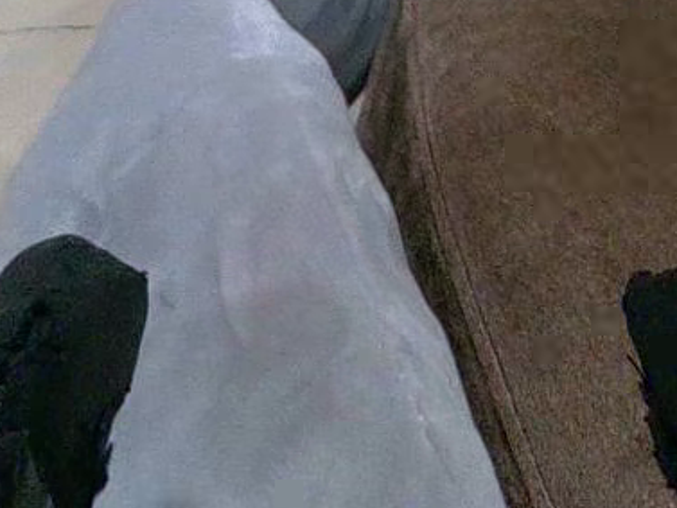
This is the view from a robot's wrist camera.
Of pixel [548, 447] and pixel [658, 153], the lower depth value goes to pixel [548, 447].
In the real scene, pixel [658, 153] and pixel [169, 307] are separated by 13.4 cm, point to point.
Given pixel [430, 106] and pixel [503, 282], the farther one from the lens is pixel [430, 106].
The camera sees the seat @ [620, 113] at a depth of 20.2 cm.
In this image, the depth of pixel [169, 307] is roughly 18.5 cm.
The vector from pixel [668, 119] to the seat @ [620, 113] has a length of 1.3 cm.
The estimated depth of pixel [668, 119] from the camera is 19.9 cm.
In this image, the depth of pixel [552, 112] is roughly 20.8 cm.
